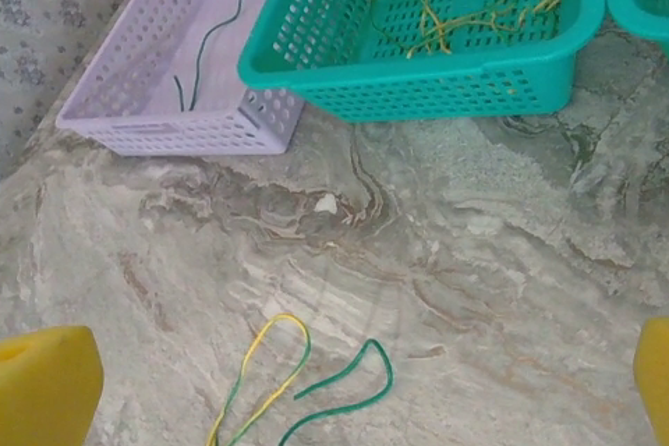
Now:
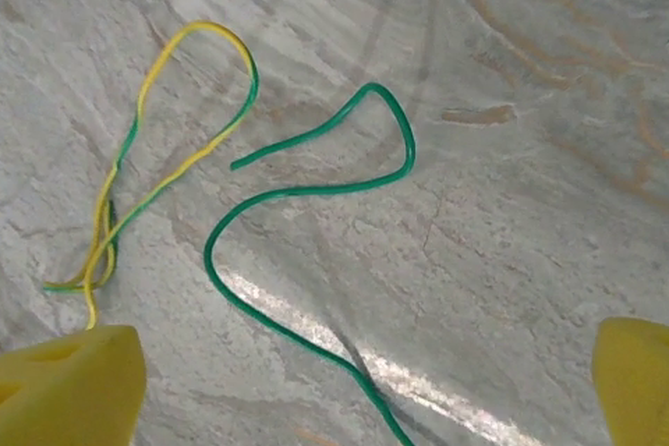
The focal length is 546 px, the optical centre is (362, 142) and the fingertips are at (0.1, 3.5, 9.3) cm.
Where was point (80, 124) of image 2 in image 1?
[201, 390]
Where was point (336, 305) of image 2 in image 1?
out of view
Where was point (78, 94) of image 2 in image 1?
[202, 370]
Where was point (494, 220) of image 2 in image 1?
[440, 412]
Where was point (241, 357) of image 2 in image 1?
out of view
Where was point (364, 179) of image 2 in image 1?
[369, 398]
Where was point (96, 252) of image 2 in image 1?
out of view
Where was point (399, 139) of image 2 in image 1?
[386, 371]
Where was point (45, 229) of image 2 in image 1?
out of view
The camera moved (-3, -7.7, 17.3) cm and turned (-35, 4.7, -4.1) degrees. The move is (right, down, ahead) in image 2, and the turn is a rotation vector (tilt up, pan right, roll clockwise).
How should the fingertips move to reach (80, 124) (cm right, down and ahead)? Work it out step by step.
Same point in image 1: (201, 390)
Lens distortion: small
Corrected for the turn = (201, 390) rotated by (35, -4.7, 4.1) degrees = (158, 29)
Parallax in y = 29 - 124 = -95 px
Pixels from centre = 29 - 142 = -113 px
Depth = (focal length * move down - pixels from centre * move ahead) / parallax = (546 * (-7.7) - (-113) * 17.3) / (-95) = (-4204.2 - (-1954.9)) / (-95) = -2249.3 / (-95) = 23.7 cm
Right of the camera ≈ -12.4 cm
Down from the camera ≈ -0.8 cm
From the fingertips = (right, down, depth) - fingertips = (-12.4, -0.8, 23.7) - (0.1, 3.5, 9.3) = (-12.5, -4.3, 14.4) cm
If I closed now, would that point be between the fingertips? no
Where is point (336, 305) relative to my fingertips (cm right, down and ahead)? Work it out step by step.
Same point in image 1: out of view, so can't triangulate
Estimated depth ≈ 19.6 cm
Right of the camera = (x - centre x) * depth / focal length = (336 - 362) * 19.6 / 546 = -0.9 cm
Down from the camera = (y - centre y) * depth / focal length = (305 - 142) * 19.6 / 546 = 5.9 cm
From the fingertips = (right, down, depth) - fingertips = (-0.9, 5.9, 19.6) - (0.1, 3.5, 9.3) = (-1.0, 2.4, 10.3) cm
If I closed now, would that point be between the fingertips? no
